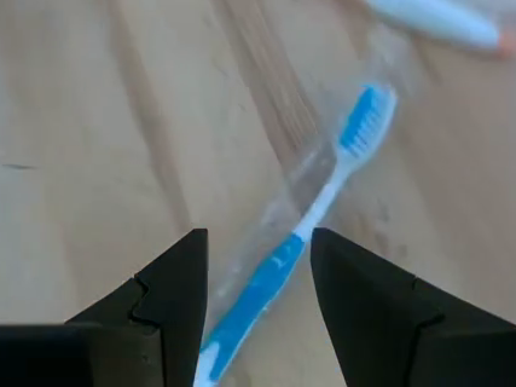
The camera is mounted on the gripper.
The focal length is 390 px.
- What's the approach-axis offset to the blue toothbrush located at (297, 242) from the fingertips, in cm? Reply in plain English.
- Approx. 3.8 centimeters.
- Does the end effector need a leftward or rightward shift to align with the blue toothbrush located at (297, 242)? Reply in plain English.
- From what I can see, right.
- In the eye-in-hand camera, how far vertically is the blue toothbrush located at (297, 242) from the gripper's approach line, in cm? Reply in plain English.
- It's 2.2 centimeters down.
